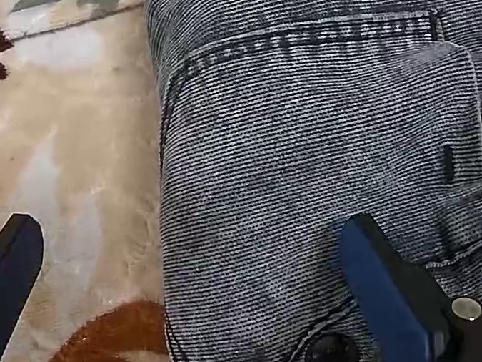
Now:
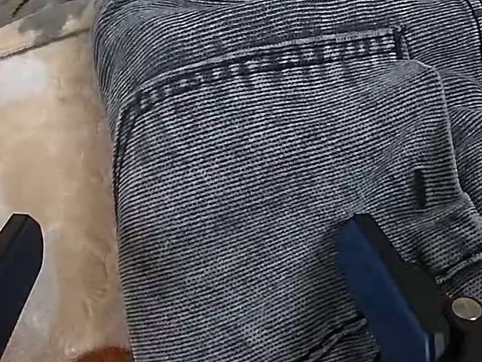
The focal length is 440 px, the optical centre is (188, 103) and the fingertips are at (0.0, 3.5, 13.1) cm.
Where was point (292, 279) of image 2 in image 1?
[318, 242]
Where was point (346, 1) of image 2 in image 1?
out of view
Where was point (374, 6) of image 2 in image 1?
out of view
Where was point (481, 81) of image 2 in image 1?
out of view
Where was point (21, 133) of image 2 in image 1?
[76, 98]
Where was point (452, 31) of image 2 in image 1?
out of view
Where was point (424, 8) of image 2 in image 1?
out of view
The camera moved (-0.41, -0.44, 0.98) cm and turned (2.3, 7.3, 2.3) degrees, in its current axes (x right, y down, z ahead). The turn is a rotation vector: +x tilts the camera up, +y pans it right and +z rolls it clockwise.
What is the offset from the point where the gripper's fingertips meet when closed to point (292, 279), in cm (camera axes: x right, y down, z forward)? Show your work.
In image 1: (318, 242)
Lens distortion: too large to triangulate
Depth ≈ 10.3 cm
Right of the camera ≈ 2.6 cm
Down from the camera ≈ 4.5 cm
Offset = (right, down, depth) − fingertips = (2.6, 4.5, 10.3) − (0.0, 3.5, 13.1) = (2.6, 1.0, -2.8) cm
Is that point where the fingertips would close? maybe
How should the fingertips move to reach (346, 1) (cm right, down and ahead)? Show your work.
In image 1: out of view, so can't triangulate
Depth ≈ 13.6 cm
Right of the camera ≈ 5.2 cm
Down from the camera ≈ -3.3 cm
Offset = (right, down, depth) − fingertips = (5.2, -3.3, 13.6) − (0.0, 3.5, 13.1) = (5.2, -6.8, 0.5) cm
Is that point where the fingertips would close? no
